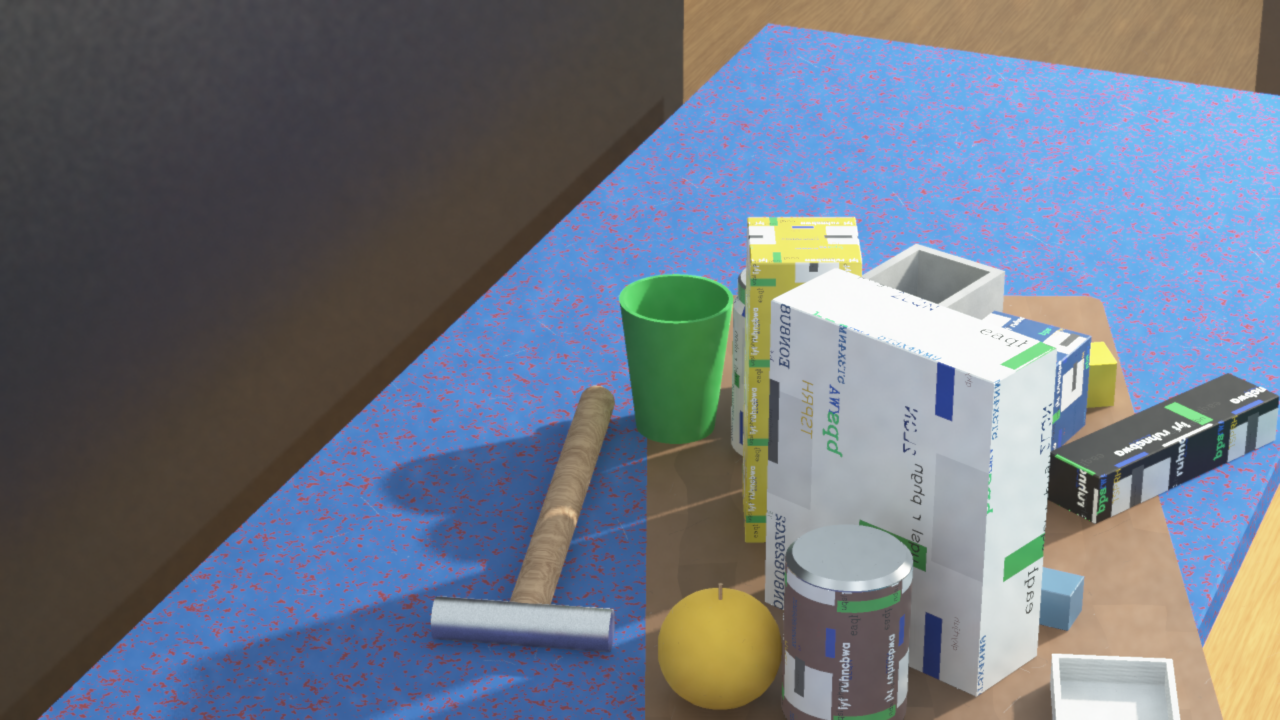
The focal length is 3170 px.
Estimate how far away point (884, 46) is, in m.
2.875
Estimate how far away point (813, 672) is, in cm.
183.7
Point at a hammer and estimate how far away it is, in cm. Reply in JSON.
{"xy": [544, 559], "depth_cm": 199.8}
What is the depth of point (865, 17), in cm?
518.7
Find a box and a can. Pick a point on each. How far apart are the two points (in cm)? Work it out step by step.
Box: pixel (916, 460), depth ≈ 186.8 cm
Can: pixel (846, 625), depth ≈ 181.6 cm
Offset across the image ≈ 10.3 cm
Depth offset = 186.8 − 181.6 = 5.2 cm
Total distance = √(offset across the image² + depth offset²) = √(10.3² + 5.2²) = 11.5 cm
